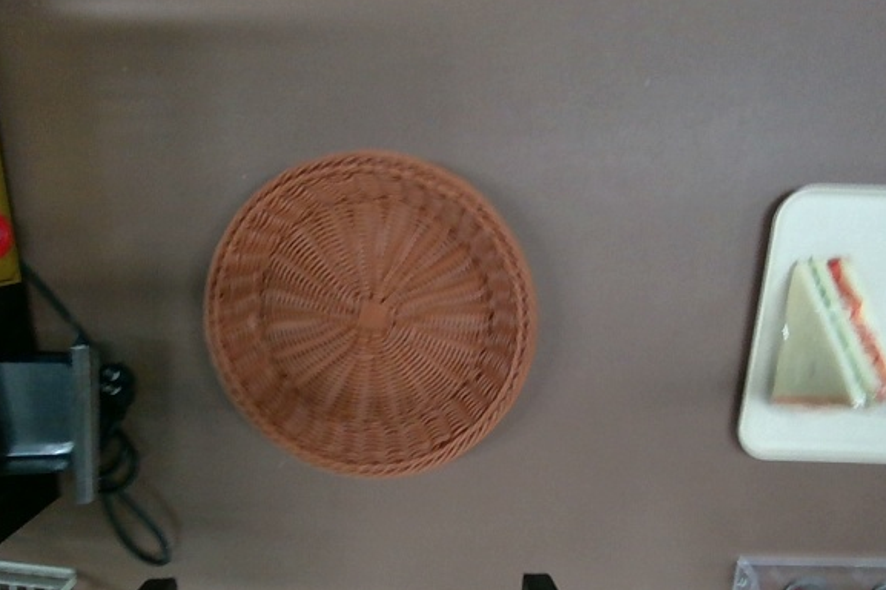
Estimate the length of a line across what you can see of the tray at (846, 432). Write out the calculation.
Real size ≈ 27.4 cm
Edge pixels: (830, 185), (830, 461)
Apparent size = 461 - 185 = 276 px
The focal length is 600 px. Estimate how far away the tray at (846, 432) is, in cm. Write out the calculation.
Distance = focal length × real size / apparent size = 600 × 27.4 / 276 = 59.6 cm
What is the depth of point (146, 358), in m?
0.593
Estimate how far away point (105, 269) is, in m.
0.573
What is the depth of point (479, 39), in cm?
51.7
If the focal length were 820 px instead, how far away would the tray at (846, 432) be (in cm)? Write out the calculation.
Distance = focal length × real size / apparent size = 820 × 27.4 / 276 = 81.4 cm
